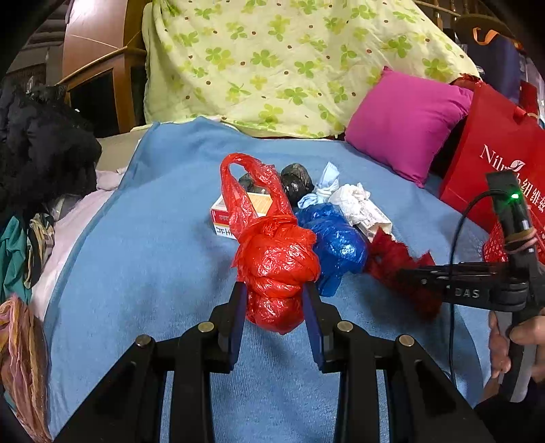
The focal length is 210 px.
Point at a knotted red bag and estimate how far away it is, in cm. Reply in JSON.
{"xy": [275, 269], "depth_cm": 12.0}
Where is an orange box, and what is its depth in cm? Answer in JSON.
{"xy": [221, 218], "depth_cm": 26.0}
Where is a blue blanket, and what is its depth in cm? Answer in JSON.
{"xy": [153, 239], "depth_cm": 26.6}
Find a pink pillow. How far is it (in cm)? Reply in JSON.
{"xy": [405, 123], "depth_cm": 41.7}
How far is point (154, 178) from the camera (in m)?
0.426
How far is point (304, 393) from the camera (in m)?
0.132
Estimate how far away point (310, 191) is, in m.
0.320
